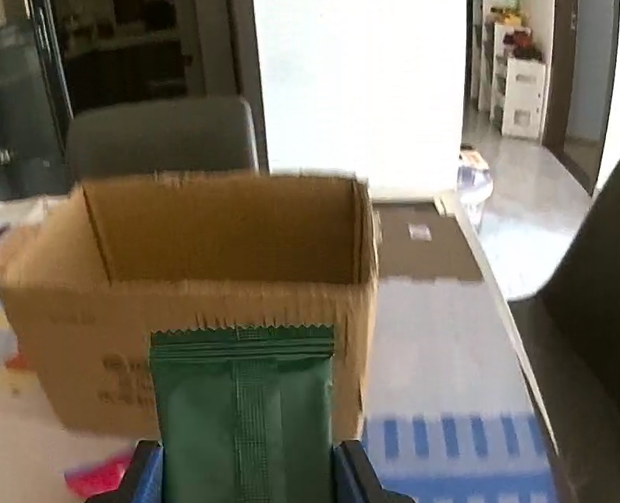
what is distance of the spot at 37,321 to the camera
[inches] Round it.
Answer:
10 in from the camera.
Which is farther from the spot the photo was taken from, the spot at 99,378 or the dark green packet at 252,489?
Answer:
My answer is the spot at 99,378.
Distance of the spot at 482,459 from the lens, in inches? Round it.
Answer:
Its depth is about 12 in.
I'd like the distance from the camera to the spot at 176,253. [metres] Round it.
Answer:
Its depth is about 0.40 m.
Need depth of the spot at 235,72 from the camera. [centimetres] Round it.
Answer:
145 cm, roughly.
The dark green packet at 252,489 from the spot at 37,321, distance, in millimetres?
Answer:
approx 221 mm
